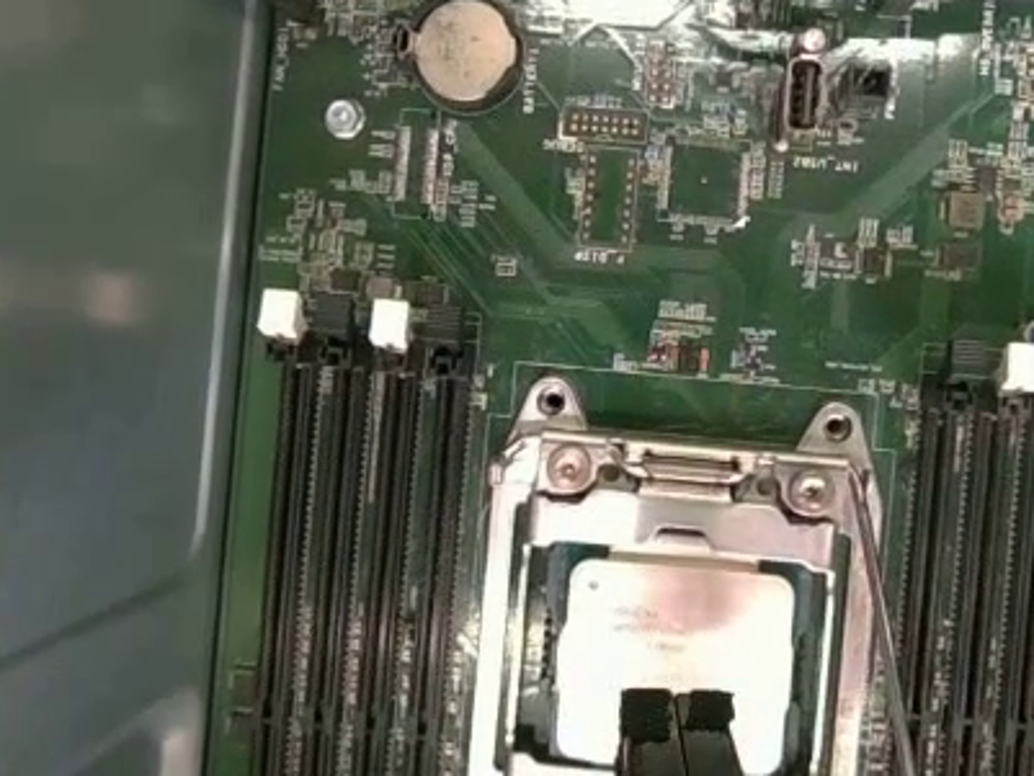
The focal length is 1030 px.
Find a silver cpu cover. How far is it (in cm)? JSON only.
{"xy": [682, 565], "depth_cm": 19.3}
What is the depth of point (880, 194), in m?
0.20
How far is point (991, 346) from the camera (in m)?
0.20
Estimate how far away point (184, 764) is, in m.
0.20
